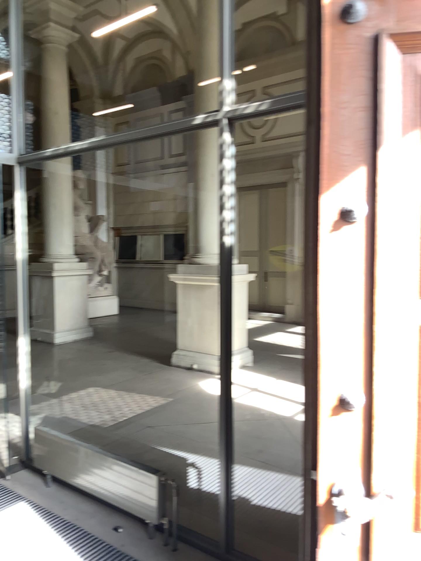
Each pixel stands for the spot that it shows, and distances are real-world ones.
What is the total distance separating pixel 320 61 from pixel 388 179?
0.37 m

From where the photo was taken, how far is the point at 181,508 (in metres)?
2.97

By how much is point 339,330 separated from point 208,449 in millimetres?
2852

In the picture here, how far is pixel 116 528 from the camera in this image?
2727 mm

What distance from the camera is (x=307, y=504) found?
4.44 ft

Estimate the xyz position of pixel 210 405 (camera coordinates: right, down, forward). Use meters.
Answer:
(0.01, 1.36, 4.82)

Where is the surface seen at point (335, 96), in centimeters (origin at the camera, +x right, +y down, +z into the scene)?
(34, -48, 126)

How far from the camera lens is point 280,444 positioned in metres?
3.93

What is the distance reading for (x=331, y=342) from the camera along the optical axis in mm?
1297

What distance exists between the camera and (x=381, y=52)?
1223 millimetres

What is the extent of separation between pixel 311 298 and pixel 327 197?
0.93ft

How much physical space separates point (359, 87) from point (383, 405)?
861 millimetres

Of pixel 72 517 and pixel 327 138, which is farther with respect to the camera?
pixel 72 517

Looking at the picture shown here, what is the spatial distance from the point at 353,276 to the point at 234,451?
2864mm

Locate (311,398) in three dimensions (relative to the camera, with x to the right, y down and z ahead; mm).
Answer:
(291, 356, 1332)

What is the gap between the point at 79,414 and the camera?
4547 millimetres

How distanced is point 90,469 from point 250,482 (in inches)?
44.0

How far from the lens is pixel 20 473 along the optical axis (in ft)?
11.2

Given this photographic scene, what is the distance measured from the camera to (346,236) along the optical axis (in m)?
1.27

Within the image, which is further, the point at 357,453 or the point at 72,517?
the point at 72,517
